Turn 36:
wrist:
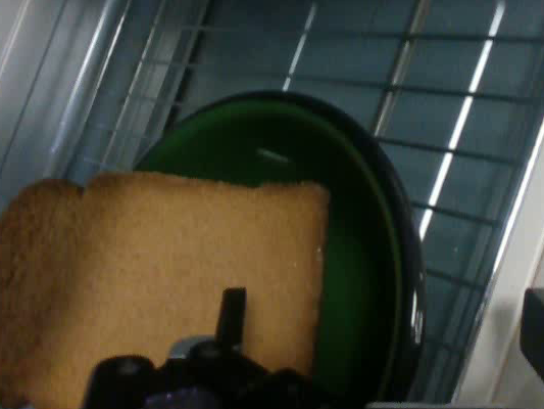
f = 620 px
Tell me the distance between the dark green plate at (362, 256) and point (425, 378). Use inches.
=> Approximately 2.1 inches.
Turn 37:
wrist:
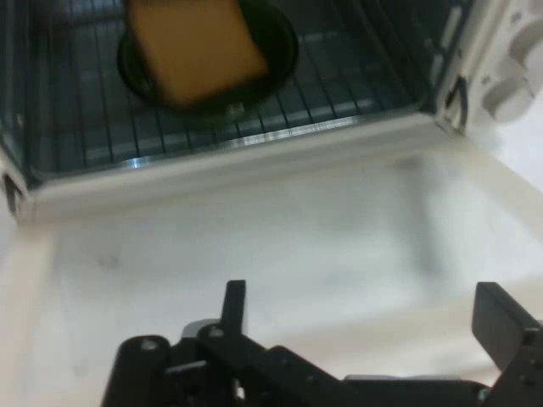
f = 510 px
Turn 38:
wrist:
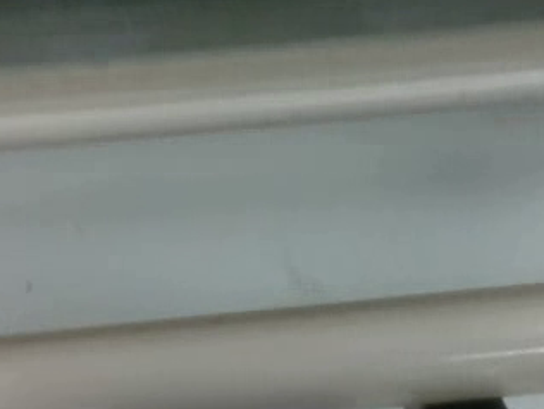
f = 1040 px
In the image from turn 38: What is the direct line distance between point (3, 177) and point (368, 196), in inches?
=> Approximately 5.2 inches.
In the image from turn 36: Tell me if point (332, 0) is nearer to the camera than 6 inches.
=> No.
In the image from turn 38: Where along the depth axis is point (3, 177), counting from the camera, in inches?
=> Approximately 14.8 inches.
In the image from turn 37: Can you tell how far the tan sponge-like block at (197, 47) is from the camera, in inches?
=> Approximately 18.4 inches.
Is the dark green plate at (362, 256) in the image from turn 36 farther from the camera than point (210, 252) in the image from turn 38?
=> No.
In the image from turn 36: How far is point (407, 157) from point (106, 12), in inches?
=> Approximately 10.2 inches.
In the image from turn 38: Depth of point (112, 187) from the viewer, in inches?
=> Approximately 14.6 inches.
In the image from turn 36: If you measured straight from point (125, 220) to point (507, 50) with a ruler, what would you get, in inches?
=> Approximately 6.9 inches.
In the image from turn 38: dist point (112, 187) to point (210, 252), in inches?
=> Approximately 1.8 inches.
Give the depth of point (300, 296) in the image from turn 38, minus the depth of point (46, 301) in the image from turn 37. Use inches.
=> -4.1 inches.
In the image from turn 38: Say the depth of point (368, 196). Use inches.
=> Approximately 14.4 inches.
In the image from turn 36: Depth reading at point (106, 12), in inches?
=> Approximately 17.0 inches.
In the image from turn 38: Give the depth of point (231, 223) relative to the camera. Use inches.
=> Approximately 14.2 inches.
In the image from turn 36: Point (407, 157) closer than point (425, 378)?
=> No.
